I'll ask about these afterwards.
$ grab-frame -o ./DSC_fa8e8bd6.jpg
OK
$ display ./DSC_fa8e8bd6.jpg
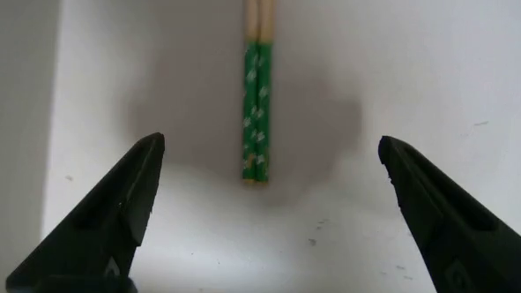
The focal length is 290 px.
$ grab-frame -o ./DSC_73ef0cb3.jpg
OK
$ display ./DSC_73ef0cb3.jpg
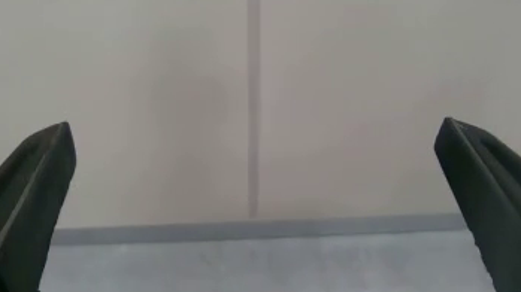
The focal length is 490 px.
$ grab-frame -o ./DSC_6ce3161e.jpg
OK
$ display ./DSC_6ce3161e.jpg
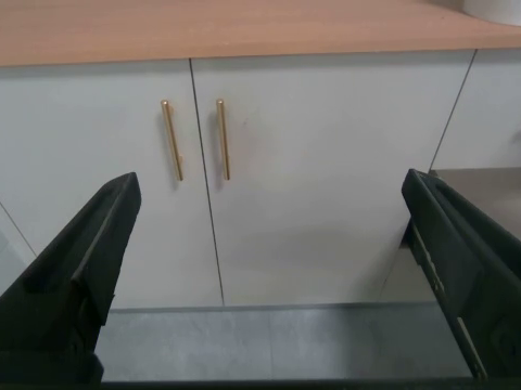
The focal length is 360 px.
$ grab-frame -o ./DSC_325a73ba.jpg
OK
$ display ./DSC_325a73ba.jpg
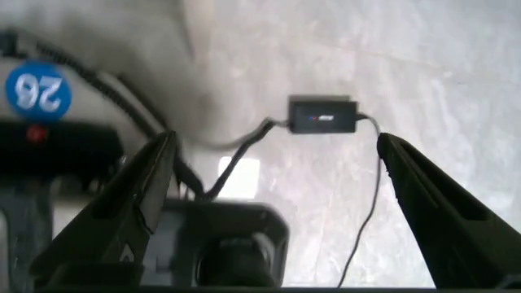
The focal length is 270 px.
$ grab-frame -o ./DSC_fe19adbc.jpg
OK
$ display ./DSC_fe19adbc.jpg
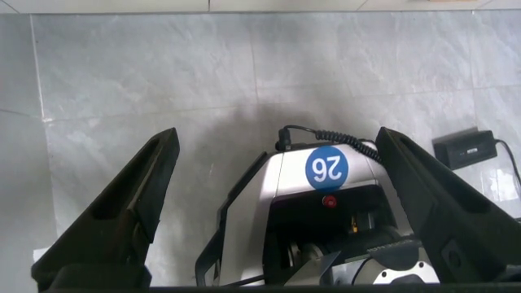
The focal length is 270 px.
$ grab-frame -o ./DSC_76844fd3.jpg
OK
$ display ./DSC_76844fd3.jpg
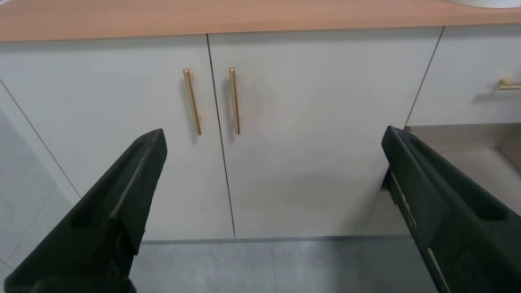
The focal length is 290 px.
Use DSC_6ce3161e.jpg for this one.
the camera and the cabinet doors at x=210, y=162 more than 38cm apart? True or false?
True
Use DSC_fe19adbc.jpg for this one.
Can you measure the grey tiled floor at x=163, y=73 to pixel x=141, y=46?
8.5cm
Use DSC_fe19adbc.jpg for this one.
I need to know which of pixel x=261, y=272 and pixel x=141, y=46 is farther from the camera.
Pixel x=141, y=46
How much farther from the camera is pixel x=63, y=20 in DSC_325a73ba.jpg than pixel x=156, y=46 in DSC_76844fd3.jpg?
15.6cm
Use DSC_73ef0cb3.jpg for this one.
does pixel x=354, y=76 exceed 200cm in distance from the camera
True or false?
False
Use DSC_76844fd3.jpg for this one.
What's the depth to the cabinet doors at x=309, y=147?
65.4cm
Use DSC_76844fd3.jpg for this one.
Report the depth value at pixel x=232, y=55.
49.7cm
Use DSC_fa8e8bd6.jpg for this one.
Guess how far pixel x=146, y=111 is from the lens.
15.0cm
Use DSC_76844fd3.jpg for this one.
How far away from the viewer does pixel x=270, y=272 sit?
92.0cm
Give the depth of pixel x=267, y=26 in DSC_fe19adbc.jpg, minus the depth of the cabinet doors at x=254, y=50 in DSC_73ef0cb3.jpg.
16.1cm
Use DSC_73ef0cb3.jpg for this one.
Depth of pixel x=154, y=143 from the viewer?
67.2cm
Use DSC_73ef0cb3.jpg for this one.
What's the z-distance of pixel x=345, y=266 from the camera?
85.8cm
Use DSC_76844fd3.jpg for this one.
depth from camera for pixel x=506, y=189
71.3cm
